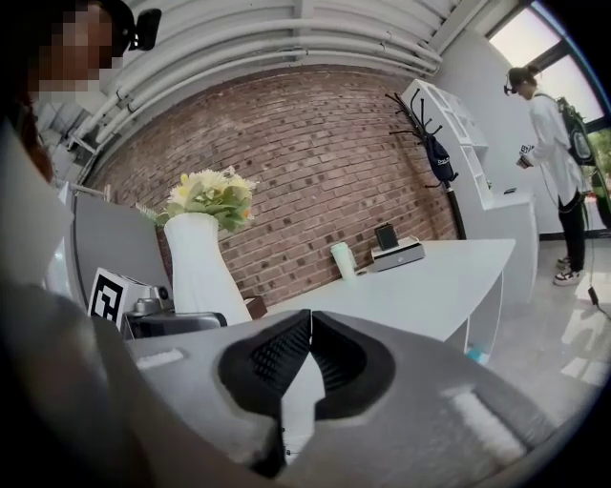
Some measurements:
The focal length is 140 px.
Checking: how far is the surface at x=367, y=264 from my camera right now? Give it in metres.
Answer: 0.864 m
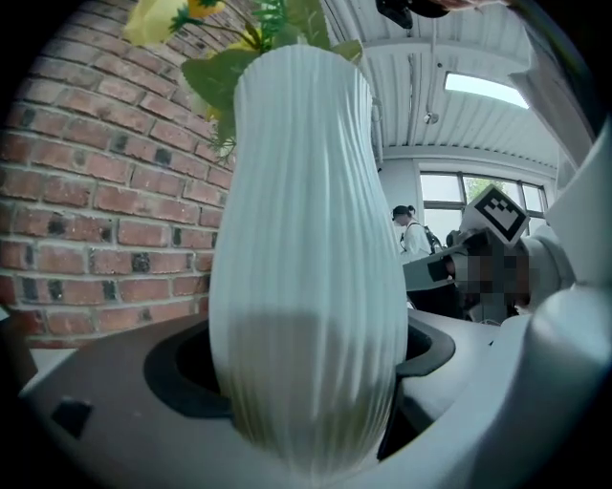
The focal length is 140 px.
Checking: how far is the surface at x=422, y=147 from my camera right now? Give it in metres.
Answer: 1.949 m
